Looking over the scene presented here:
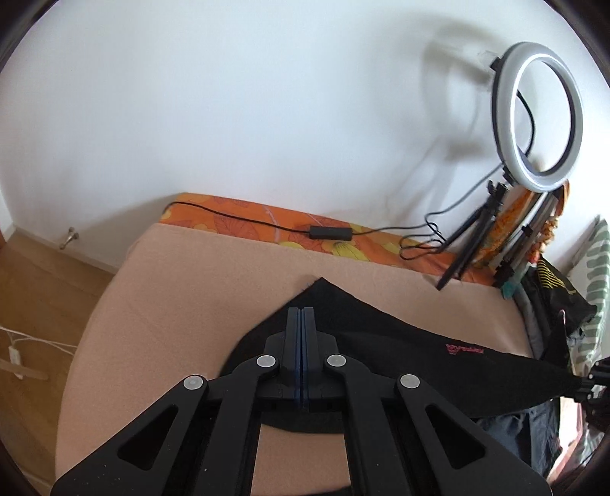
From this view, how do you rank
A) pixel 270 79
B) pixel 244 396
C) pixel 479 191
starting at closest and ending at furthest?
pixel 244 396 → pixel 270 79 → pixel 479 191

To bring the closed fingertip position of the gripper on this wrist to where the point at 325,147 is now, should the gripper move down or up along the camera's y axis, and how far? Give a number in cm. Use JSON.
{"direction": "up", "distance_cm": 19.3}

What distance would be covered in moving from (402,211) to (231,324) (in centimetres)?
34.4

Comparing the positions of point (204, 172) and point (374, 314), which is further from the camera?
point (204, 172)

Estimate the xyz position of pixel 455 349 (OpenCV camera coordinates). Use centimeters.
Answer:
(21.3, 13.4, 25.2)

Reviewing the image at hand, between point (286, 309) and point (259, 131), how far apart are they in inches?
9.95

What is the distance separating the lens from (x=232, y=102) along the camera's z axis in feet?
0.898

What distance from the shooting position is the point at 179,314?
0.748ft

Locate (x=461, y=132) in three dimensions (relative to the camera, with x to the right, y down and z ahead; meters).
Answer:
(0.260, -0.195, 0.275)

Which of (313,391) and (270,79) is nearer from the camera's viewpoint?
(313,391)

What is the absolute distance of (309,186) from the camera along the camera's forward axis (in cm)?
37.3

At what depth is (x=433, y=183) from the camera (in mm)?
349

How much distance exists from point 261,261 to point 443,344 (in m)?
0.276

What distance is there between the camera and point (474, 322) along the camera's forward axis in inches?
12.38

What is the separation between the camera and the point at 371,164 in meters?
0.338

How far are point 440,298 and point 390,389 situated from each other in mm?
336

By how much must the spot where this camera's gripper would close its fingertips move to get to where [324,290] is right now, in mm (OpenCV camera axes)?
(29, 12, 158)

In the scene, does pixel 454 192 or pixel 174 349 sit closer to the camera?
pixel 174 349

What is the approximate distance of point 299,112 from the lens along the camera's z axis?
287 millimetres

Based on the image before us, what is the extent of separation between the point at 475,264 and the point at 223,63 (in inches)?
24.66

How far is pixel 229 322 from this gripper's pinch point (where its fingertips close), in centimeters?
13.8

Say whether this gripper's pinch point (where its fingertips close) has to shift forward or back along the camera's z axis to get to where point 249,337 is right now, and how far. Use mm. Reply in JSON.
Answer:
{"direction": "forward", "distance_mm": 97}

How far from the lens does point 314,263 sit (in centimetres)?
32.4

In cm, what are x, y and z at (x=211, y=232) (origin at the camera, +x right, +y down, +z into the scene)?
(-13.2, -3.1, 32.5)

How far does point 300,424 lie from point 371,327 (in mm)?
135

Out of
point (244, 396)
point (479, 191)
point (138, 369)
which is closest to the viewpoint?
point (244, 396)

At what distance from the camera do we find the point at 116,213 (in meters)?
0.414
